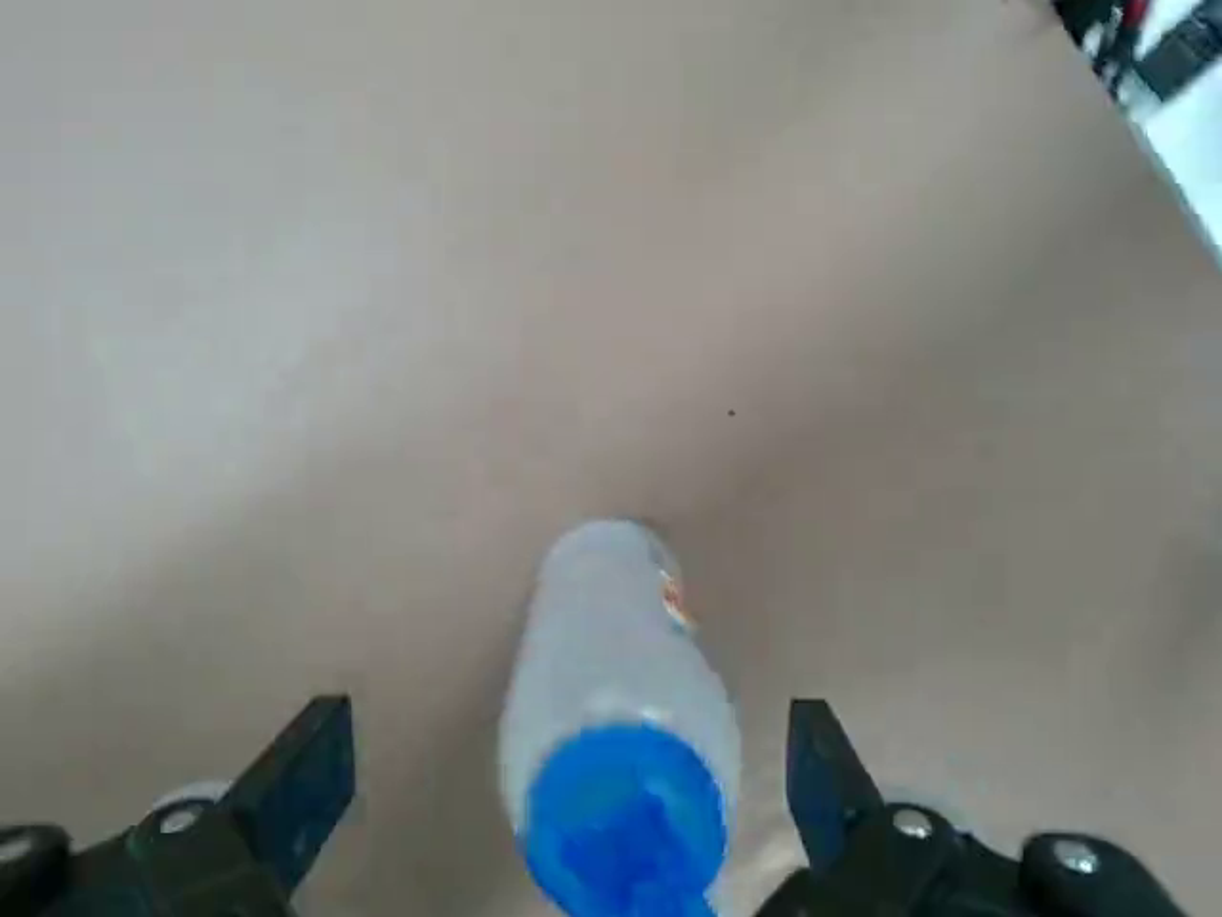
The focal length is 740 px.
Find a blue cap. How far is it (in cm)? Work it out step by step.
Location: (621, 839)
Edges: (526, 820), (724, 820)
Apparent span = 724 - 526 = 198 px
Real span ≈ 5.3 cm
Distance = focal length × real span / apparent span = 740 × 5.3 / 198 = 19.8 cm
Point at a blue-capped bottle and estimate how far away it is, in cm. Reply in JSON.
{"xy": [621, 746], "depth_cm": 20.4}
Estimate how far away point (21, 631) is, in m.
0.444
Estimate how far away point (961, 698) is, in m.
0.484
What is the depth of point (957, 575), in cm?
47.4
